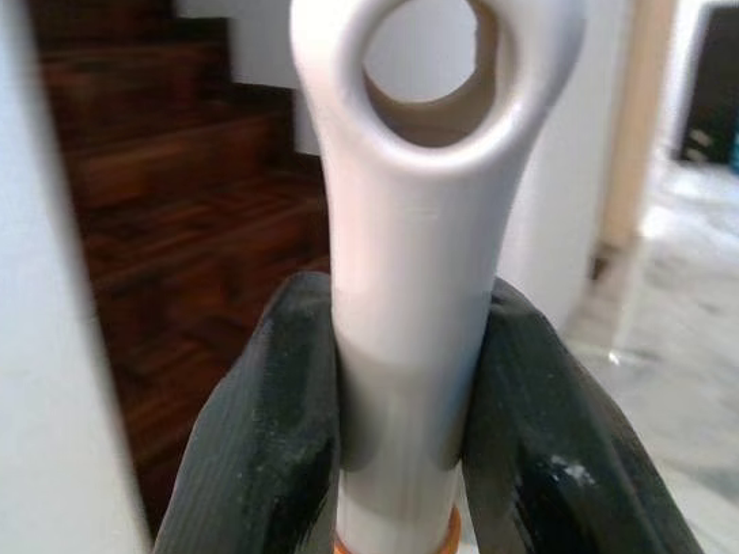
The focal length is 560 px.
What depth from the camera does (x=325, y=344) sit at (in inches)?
2.74

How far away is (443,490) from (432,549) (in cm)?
1.4

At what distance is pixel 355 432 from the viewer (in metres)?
0.077

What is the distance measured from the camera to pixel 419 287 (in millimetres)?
63

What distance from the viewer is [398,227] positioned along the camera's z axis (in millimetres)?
60

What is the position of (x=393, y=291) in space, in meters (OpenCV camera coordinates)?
(0.003, 0.002, 0.064)

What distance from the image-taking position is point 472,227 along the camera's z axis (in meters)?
0.061

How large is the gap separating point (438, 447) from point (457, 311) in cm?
2.4

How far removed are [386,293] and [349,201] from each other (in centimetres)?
1.2

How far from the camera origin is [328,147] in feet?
0.198

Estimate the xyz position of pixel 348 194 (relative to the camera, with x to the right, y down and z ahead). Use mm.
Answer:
(-2, -9, 61)

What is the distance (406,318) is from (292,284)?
25mm

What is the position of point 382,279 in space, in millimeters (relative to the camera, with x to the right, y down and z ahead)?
(1, 0, 63)

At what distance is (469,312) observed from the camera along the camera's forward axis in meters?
0.067

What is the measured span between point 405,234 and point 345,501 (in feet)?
0.159

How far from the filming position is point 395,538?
0.293ft

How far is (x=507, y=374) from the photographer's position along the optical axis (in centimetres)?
7.0
